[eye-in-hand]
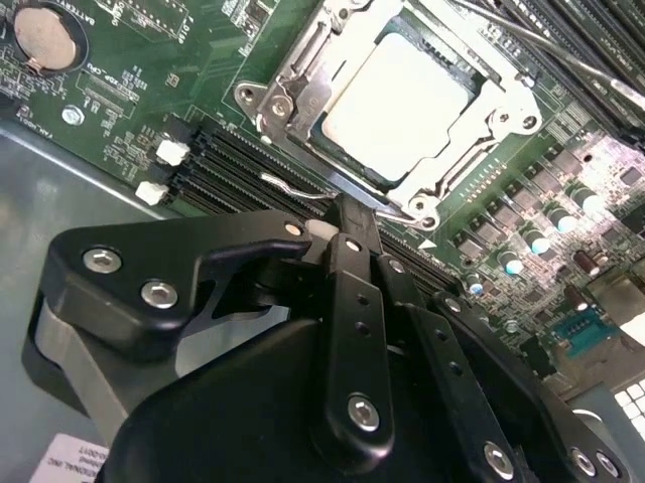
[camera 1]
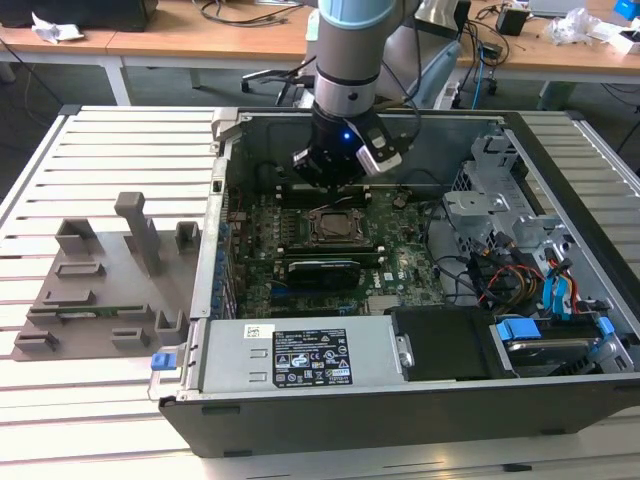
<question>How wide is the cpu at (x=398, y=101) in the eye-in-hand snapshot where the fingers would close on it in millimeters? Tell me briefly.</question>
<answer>44 millimetres</answer>
